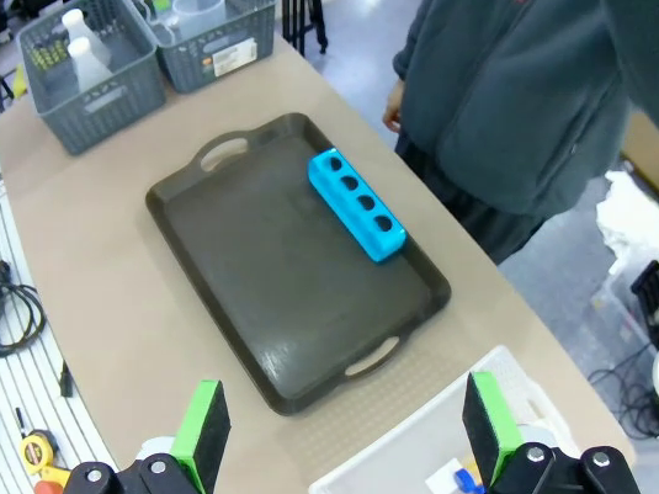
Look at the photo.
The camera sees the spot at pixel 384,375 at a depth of 56 centimeters.
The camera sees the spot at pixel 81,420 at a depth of 63 centimeters.
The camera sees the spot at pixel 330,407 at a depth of 54 centimeters.
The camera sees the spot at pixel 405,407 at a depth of 55 centimeters.
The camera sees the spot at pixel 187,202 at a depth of 65 centimeters.
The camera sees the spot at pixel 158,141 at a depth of 70 centimeters.
